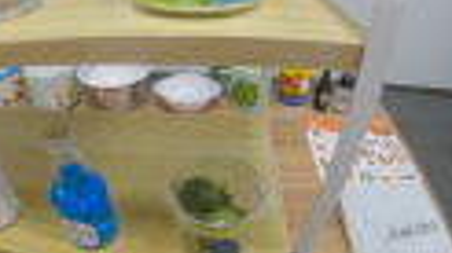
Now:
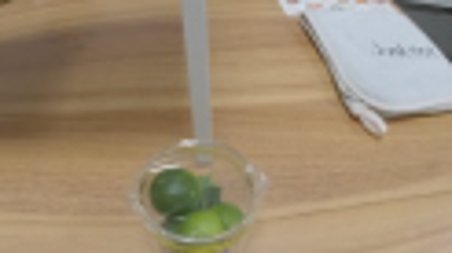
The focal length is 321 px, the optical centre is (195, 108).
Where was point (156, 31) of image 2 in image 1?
hidden
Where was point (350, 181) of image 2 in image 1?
out of view
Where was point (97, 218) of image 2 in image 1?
out of view
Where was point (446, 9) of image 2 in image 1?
out of view
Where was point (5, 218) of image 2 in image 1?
out of view
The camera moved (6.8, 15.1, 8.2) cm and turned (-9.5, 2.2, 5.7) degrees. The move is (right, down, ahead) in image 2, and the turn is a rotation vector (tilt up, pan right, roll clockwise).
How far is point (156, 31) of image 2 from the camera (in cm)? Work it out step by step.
In image 1: hidden, so can't triangulate
Depth ~ 39.2 cm
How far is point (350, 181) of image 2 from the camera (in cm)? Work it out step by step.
In image 1: out of view, so can't triangulate
Depth ~ 21.9 cm
